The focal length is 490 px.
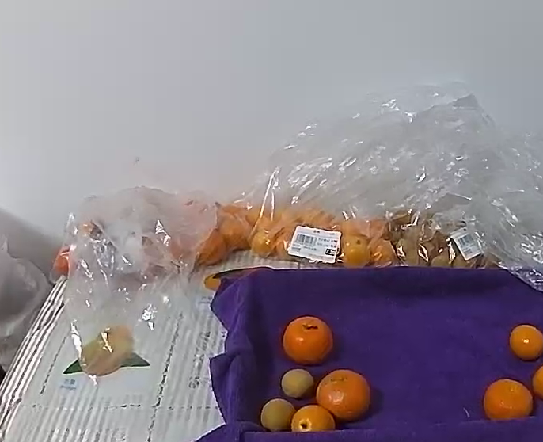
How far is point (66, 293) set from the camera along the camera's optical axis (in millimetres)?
456

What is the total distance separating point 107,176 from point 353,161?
33.8cm

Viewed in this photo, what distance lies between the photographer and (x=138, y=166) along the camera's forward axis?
655mm

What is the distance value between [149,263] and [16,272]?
261mm

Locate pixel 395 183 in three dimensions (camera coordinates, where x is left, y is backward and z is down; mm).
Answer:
(-146, -573, -47)

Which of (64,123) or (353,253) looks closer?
(353,253)

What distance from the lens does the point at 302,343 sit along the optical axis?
0.395 m

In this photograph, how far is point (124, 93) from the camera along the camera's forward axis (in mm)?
614

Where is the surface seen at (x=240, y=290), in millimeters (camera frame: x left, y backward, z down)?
(30, -467, 65)

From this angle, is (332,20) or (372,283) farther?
(332,20)

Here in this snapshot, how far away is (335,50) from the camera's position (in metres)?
0.578

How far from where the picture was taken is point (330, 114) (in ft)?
1.871

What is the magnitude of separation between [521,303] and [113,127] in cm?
55.0

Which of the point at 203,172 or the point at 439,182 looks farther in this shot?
the point at 203,172

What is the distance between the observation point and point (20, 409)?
38.8cm

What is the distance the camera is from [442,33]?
0.557 metres

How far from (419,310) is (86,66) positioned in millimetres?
518
